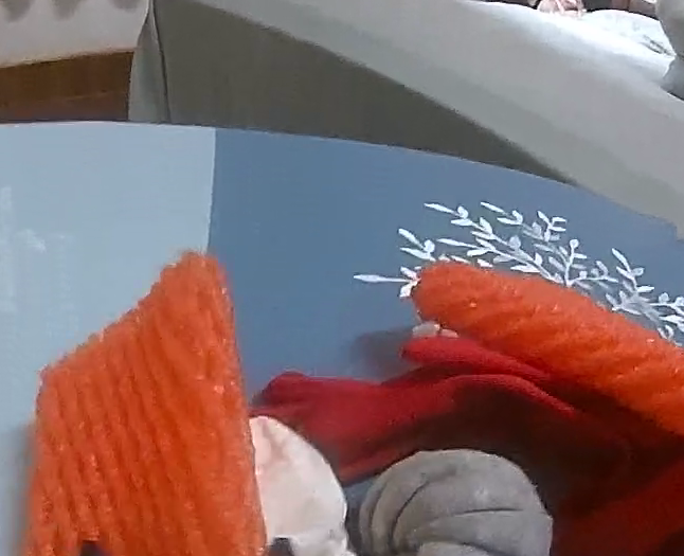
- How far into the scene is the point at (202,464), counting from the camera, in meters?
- 0.115 m.
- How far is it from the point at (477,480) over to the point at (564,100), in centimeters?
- 93.2 cm.
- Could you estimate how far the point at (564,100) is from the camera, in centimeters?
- 94.3 cm.
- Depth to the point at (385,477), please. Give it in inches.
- 5.5 in.
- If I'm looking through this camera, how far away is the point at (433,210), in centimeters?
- 35.4 cm.
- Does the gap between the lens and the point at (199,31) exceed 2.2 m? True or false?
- False.
